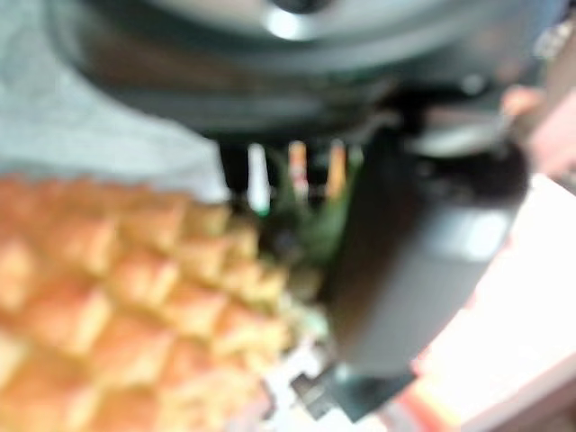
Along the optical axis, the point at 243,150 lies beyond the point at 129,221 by 2 inches.
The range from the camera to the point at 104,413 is 3 inches.
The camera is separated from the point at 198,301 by 4 inches.
